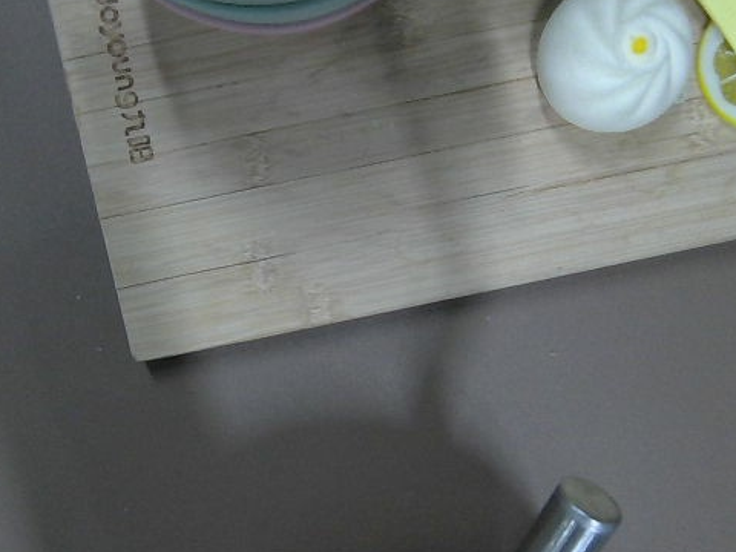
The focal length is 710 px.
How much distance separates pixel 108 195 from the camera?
29.6cm

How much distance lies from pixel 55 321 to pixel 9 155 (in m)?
0.077

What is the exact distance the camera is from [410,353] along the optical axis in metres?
0.327

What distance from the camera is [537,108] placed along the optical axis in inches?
11.91

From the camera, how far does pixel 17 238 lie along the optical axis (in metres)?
0.312

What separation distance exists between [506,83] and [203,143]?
0.428ft

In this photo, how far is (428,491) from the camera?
0.336 metres

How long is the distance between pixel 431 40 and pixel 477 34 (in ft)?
0.064

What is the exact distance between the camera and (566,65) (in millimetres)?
275

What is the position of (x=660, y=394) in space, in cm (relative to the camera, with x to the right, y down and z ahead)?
(13.5, 5.5, 33.6)

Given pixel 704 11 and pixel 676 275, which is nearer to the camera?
pixel 704 11

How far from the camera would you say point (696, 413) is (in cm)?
33.8

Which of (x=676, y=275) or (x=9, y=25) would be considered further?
(x=676, y=275)

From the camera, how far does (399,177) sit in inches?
11.90

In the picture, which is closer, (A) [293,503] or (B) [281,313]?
(B) [281,313]

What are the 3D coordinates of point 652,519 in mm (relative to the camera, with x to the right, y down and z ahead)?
(134, 115, 343)

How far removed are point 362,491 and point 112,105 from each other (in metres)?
0.206

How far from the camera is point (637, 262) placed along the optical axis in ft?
1.075

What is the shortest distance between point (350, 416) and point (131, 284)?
0.379ft

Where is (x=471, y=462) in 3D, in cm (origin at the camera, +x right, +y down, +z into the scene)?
(4.8, 8.7, 33.5)

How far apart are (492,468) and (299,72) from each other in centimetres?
20.0
